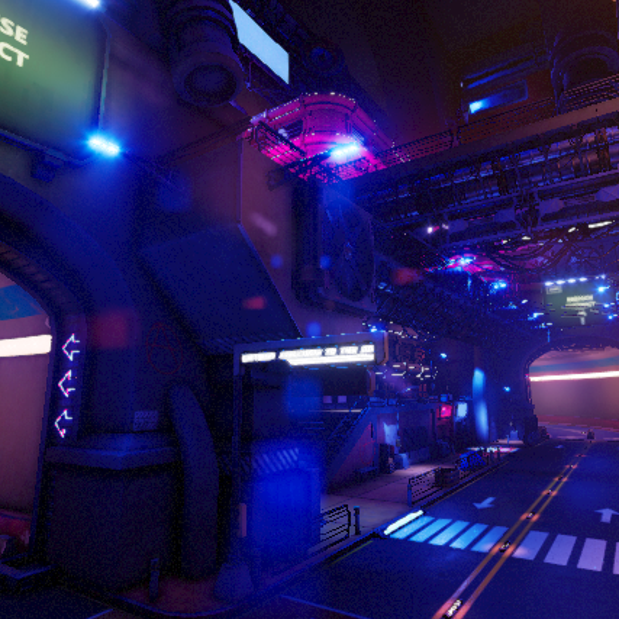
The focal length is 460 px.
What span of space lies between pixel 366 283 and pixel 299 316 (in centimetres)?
396

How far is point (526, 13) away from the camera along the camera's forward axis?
75.4 m

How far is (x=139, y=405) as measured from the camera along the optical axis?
16.0 meters

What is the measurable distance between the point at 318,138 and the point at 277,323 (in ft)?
120

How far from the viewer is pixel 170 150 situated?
18234 mm

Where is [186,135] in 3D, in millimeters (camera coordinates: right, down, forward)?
(-5074, -7231, 19000)

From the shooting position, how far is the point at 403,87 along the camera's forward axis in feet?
247

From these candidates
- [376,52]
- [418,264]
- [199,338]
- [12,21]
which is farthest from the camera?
[376,52]

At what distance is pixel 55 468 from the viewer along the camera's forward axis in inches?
694

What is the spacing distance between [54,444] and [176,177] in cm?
1104

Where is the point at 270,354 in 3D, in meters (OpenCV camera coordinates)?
(-1.18, 1.33, 14.25)

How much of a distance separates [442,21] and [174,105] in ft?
252

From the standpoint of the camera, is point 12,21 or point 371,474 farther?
point 371,474

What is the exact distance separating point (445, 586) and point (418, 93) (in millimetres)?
75623

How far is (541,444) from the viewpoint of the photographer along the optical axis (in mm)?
51833

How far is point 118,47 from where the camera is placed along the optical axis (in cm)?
1636

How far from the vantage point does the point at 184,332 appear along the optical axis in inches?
705

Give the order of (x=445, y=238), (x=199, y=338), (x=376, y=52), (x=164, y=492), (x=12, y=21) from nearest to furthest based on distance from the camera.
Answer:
(x=12, y=21) < (x=164, y=492) < (x=199, y=338) < (x=445, y=238) < (x=376, y=52)

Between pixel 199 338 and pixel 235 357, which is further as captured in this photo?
pixel 199 338

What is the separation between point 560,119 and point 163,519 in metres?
24.9

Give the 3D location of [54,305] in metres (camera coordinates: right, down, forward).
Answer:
(-10.10, -0.23, 18.65)

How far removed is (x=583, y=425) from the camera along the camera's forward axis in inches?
3003

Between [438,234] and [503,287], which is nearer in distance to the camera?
[438,234]
